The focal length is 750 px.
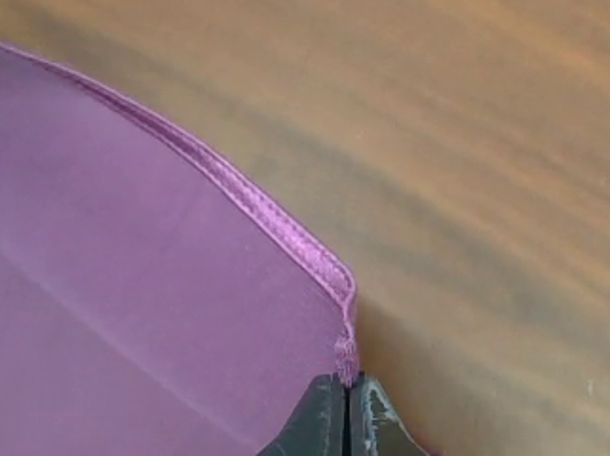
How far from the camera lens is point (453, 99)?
0.310 meters

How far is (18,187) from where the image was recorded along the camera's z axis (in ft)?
1.084

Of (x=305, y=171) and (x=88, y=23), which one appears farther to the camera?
(x=88, y=23)

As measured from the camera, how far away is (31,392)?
0.294m

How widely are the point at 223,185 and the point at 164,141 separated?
0.034 metres

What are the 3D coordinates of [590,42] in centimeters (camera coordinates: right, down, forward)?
(11.7, -7.5, 30.6)

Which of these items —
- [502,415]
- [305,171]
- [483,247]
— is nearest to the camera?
[502,415]

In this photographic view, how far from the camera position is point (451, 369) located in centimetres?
27.8

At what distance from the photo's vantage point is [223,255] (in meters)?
0.300

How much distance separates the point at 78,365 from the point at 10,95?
129mm

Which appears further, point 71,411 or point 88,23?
point 88,23

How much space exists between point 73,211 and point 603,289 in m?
0.216

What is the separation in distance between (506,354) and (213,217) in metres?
0.129

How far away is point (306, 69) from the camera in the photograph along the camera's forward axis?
32.8cm

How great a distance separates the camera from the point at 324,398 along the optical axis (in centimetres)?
12.6

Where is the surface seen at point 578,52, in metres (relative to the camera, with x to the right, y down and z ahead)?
(0.112, -0.071, 0.306)

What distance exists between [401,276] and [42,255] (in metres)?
0.149

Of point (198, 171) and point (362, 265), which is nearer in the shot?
point (362, 265)

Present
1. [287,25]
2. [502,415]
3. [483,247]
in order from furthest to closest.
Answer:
[287,25] → [483,247] → [502,415]

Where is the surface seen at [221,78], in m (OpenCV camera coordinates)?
(-0.036, -0.064, 0.334)

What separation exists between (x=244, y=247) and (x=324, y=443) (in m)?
0.202

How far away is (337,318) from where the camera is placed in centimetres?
28.4

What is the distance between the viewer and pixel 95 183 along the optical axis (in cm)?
32.3
